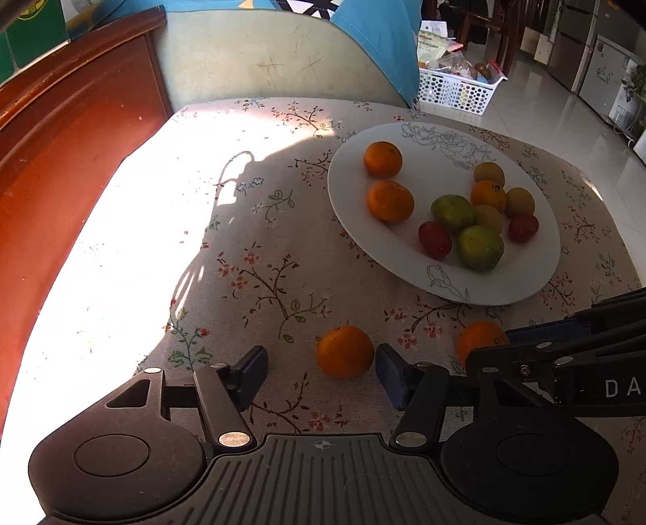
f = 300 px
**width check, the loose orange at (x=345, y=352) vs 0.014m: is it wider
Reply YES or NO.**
YES

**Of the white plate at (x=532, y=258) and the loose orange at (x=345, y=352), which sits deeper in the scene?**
white plate

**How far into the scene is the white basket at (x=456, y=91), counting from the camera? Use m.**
0.934

